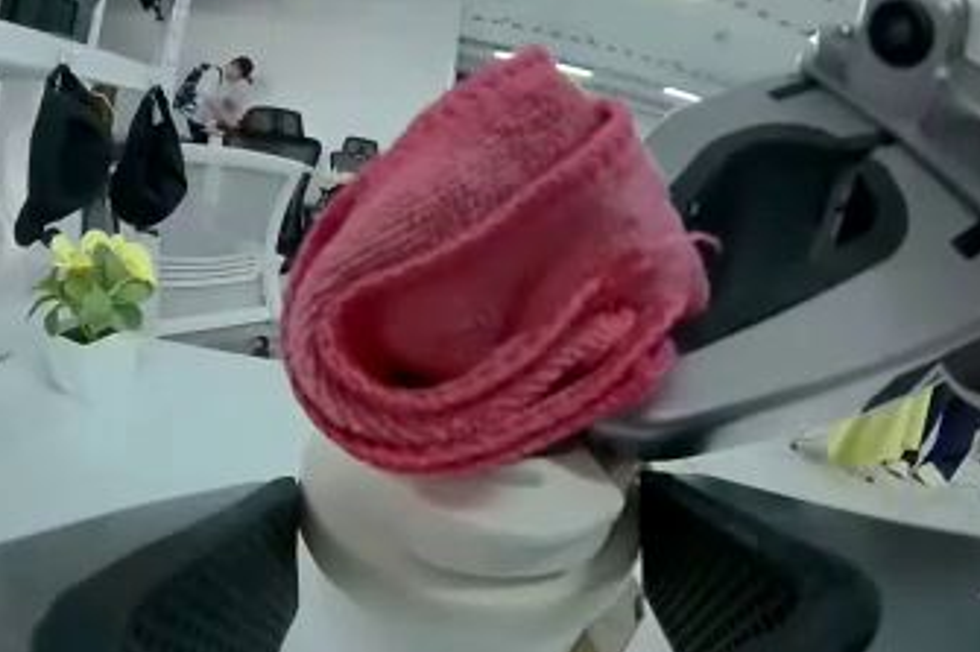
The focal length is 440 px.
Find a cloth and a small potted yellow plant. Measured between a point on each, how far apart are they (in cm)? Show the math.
Cloth: at (490, 296), depth ≈ 8.2 cm
Small potted yellow plant: at (92, 302), depth ≈ 31.1 cm
Offset across the image ≈ 32.5 cm
Depth offset = 31.1 - 8.2 = 22.9 cm
Straight-line distance = √(offset across the image² + depth offset²) = √(32.5² + 22.9²) = 39.8 cm
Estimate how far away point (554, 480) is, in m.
0.075
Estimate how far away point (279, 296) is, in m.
1.328
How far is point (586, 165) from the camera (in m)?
0.077
